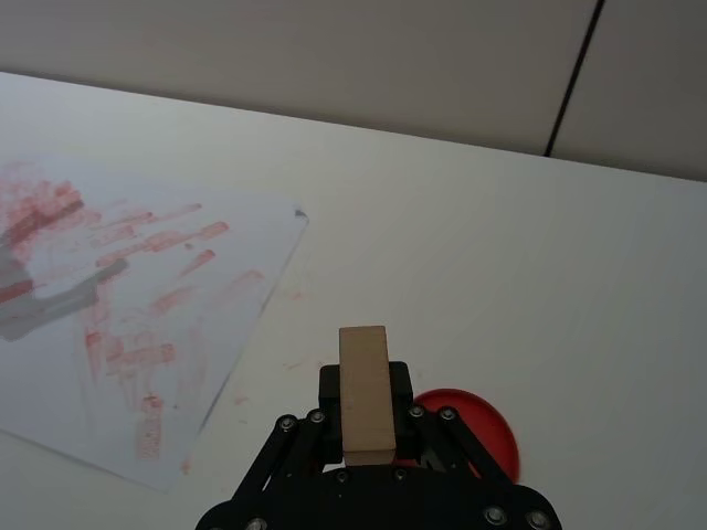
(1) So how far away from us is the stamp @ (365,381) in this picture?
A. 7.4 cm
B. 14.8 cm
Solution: B.
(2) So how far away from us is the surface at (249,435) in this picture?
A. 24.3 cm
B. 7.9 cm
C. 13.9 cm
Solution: A.
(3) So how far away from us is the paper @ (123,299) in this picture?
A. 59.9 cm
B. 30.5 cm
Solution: B.
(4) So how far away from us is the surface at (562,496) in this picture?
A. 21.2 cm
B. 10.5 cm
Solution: A.
